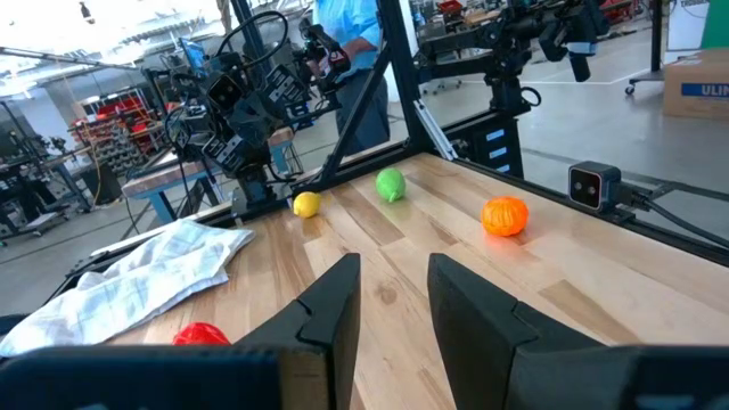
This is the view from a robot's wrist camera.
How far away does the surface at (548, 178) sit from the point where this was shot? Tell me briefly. In camera coordinates, the surface at (548, 178) has a depth of 0.531 m.
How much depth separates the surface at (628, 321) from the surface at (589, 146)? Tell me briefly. Relative to the surface at (628, 321), the surface at (589, 146) is further back by 2.036 m.
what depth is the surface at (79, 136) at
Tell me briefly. Relative to the camera, the surface at (79, 136) sits at a depth of 3.977 m.
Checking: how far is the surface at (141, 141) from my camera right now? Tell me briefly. The surface at (141, 141) has a depth from the camera of 4.143 m.
